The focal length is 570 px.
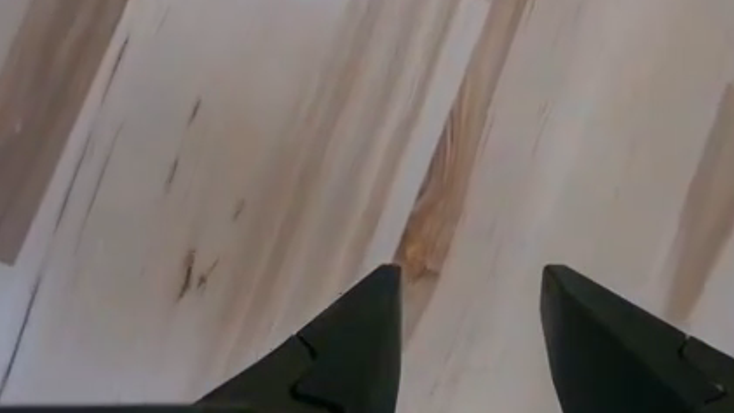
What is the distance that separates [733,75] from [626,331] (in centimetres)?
16.2

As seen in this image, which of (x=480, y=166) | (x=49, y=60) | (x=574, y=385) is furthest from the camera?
(x=480, y=166)

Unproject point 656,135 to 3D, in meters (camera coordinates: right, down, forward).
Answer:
(0.098, -0.024, 0.181)

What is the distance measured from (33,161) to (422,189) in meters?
0.096

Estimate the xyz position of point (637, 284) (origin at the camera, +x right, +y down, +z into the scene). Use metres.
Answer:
(0.092, 0.027, 0.184)

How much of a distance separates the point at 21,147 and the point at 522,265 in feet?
0.447

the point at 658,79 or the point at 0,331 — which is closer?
the point at 0,331

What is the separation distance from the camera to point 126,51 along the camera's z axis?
0.465ft

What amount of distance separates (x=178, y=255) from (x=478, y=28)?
10.4 centimetres

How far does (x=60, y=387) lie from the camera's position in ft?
0.476

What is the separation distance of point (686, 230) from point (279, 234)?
139mm

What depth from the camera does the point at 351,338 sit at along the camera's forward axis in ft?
0.243

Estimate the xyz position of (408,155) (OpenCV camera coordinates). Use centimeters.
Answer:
(1.2, -1.4, 16.1)

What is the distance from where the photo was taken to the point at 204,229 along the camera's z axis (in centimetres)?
15.0

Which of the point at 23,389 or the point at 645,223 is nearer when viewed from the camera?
the point at 23,389

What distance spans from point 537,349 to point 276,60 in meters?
0.118

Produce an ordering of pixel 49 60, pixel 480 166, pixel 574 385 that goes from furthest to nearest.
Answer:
pixel 480 166 > pixel 49 60 > pixel 574 385

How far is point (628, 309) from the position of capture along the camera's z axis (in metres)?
0.081

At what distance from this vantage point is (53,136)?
0.140m

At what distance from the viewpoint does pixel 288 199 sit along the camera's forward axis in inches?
6.07

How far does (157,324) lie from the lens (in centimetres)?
14.9

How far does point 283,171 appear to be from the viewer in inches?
6.03
